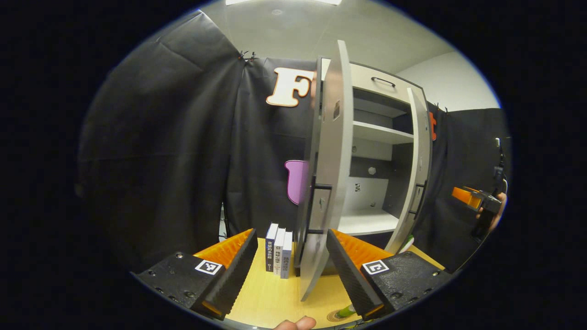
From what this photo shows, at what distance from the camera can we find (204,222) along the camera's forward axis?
1.651 feet

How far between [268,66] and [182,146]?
0.732 meters

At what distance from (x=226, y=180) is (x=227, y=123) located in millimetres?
329

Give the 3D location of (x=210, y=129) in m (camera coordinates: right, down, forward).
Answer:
(-0.343, -0.179, 0.521)

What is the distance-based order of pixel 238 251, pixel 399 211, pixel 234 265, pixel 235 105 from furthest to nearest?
pixel 235 105, pixel 399 211, pixel 238 251, pixel 234 265

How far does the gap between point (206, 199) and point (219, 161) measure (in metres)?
0.205

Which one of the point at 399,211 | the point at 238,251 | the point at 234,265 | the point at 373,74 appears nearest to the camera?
the point at 234,265

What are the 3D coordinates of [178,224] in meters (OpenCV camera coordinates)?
(-0.402, 0.228, 0.357)

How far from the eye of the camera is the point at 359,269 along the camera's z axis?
0.218ft

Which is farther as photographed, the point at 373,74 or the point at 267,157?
the point at 267,157

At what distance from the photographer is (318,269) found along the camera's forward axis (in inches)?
7.99

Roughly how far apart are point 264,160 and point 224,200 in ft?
1.083

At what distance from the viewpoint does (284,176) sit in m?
0.783

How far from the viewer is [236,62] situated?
58.6 cm

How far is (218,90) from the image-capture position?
51.6cm

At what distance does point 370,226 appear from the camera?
0.510m

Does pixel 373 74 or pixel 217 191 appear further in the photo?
pixel 217 191

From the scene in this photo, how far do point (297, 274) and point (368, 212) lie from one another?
50.6 cm

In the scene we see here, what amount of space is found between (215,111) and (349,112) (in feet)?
1.886

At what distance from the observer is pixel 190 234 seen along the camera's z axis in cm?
40.5

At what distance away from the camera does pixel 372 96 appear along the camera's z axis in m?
0.451

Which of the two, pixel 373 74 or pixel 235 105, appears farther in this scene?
pixel 235 105

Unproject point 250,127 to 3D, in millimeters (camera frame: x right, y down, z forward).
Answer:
(-228, -243, 731)
